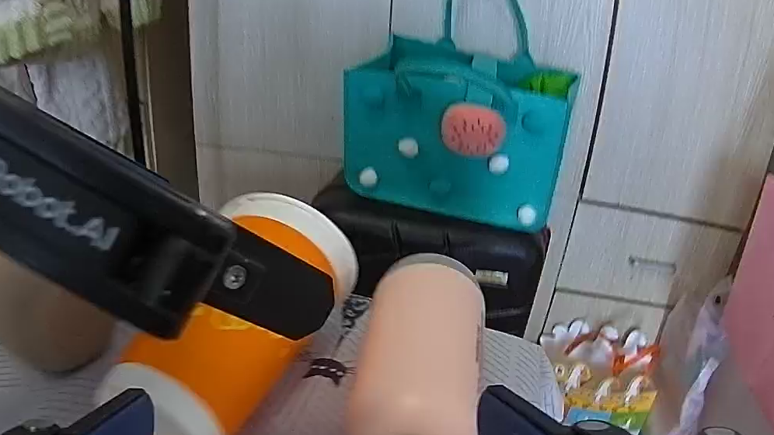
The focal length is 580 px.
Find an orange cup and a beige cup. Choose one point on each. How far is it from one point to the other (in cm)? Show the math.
Orange cup: pixel (205, 381), depth: about 23.1 cm
Beige cup: pixel (413, 405), depth: about 22.8 cm
Difference across the image: about 8.5 cm
Depth difference = 23.1 - 22.8 = 0.3 cm
Straight-line distance = sqrt(difference across the image^2 + depth difference^2) = sqrt(8.5^2 + 0.3^2) = 8.5 cm
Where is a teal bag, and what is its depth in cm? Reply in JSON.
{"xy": [447, 131], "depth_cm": 69.1}
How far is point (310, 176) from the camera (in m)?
1.017
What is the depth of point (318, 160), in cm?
99.7
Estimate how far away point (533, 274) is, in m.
0.768
